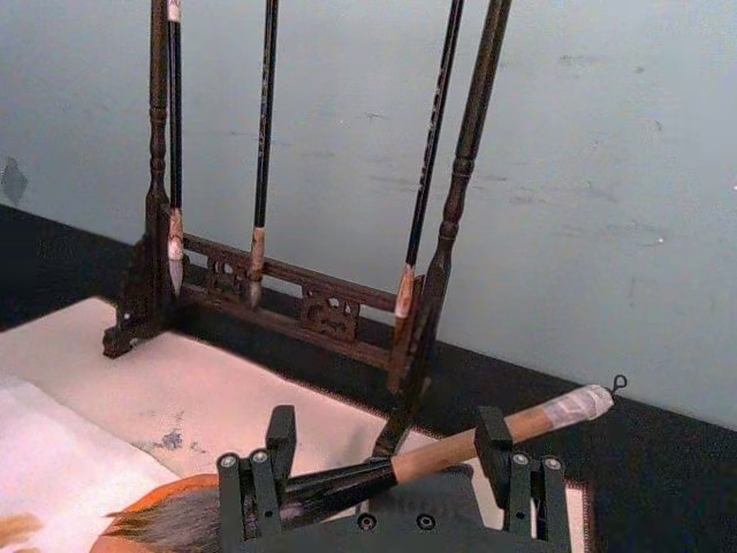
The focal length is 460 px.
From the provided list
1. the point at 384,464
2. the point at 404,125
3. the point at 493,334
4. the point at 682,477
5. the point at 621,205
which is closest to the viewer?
the point at 384,464

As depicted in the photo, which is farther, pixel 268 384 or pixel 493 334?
pixel 493 334

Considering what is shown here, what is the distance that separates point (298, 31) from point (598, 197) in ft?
1.094

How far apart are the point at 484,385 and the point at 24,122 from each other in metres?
0.741

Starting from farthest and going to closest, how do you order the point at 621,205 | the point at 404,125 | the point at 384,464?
the point at 404,125 > the point at 621,205 > the point at 384,464

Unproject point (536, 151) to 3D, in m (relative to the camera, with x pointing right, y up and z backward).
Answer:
(0.153, 0.113, -0.407)

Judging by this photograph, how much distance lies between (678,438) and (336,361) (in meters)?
0.303

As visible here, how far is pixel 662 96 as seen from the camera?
1.173ft

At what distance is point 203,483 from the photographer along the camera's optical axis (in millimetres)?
270

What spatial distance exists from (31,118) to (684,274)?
843 millimetres

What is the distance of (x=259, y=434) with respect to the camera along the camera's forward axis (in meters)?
0.327

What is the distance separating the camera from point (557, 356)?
0.455m

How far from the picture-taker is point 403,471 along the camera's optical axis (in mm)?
226

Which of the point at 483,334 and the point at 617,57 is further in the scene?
the point at 483,334

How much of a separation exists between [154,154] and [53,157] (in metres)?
0.422

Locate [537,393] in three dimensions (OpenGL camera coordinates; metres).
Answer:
(0.160, -0.109, -0.423)

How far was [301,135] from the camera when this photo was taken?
0.494 m

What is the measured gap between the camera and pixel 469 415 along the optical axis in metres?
0.382

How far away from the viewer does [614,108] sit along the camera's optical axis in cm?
37.3

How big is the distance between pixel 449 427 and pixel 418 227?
0.174m

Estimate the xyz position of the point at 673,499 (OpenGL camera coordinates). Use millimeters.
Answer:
(218, -158, -319)

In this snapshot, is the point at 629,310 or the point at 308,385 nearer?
the point at 308,385

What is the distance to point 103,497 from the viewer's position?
0.869ft
